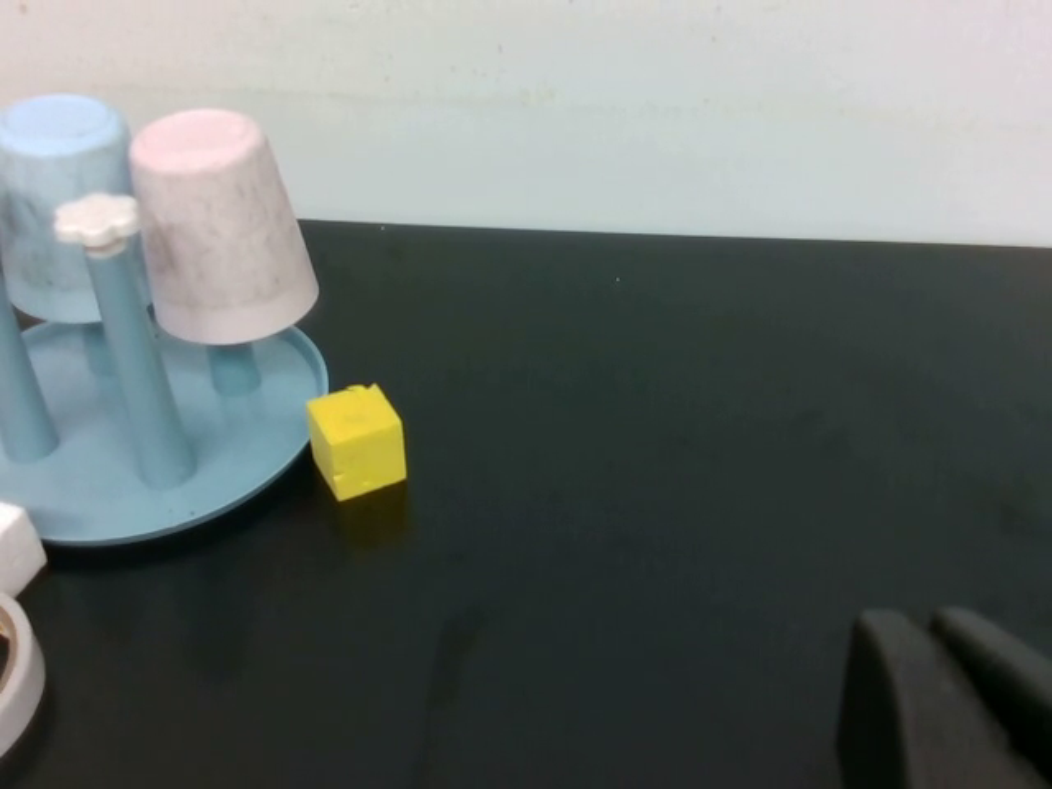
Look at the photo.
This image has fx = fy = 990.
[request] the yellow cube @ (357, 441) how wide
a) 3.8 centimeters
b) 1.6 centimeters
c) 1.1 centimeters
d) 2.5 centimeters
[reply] a
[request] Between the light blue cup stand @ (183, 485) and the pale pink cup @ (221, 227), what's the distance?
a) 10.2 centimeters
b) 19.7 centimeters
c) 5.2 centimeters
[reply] a
